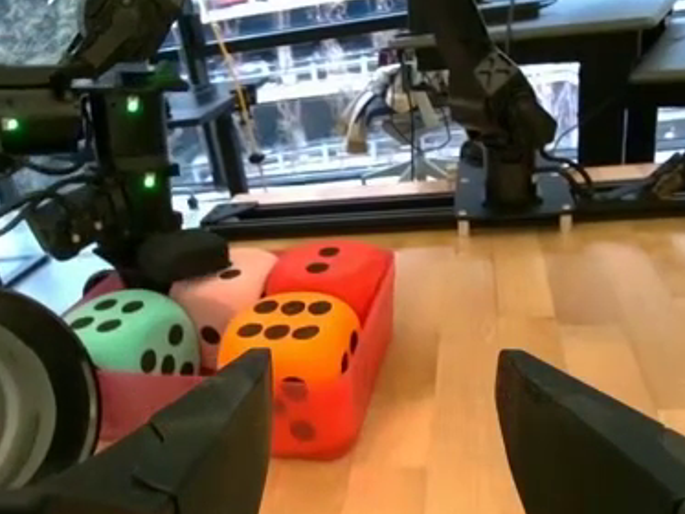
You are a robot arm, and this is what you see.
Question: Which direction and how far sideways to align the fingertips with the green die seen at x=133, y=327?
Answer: 5.8 inches left.

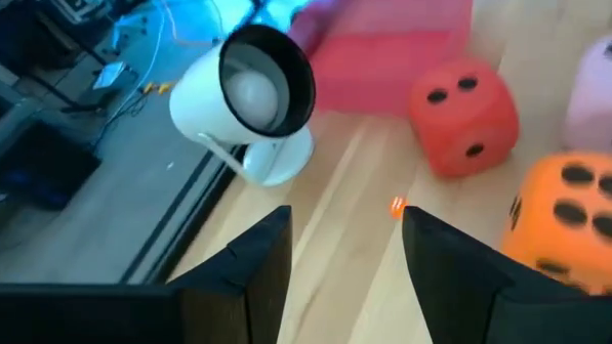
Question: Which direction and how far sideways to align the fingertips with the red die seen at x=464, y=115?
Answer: 4.7 inches right.

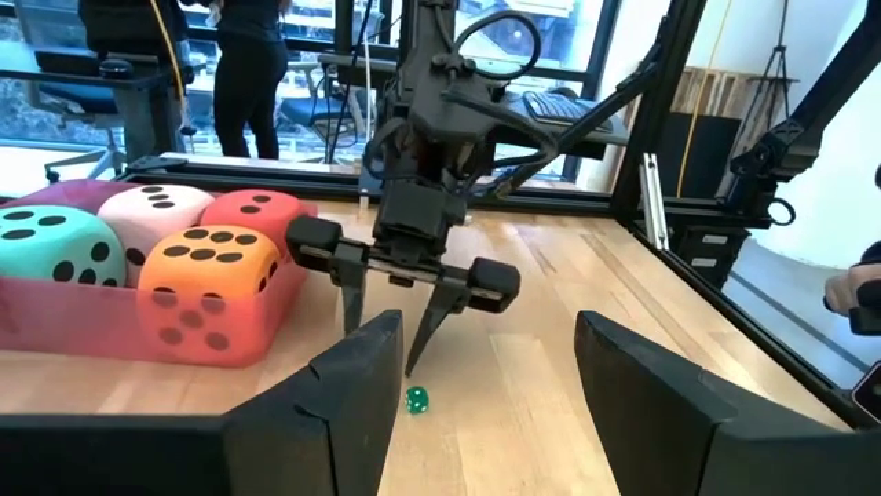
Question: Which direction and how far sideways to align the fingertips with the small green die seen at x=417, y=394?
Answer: 1.2 inches left.

